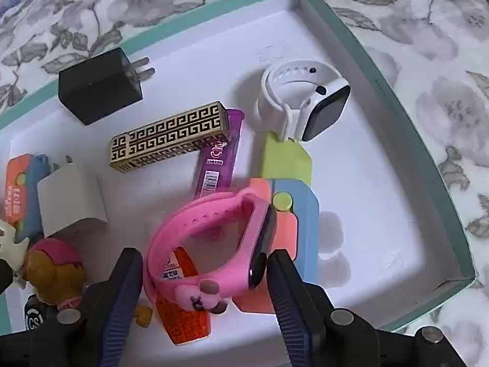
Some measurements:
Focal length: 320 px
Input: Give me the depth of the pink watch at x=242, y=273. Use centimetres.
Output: 10.7 cm
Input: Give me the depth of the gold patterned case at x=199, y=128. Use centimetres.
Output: 17.8 cm
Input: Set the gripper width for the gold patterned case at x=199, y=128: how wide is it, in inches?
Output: 0.9 in
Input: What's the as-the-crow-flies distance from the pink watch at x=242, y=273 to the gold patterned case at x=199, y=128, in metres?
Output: 0.094 m
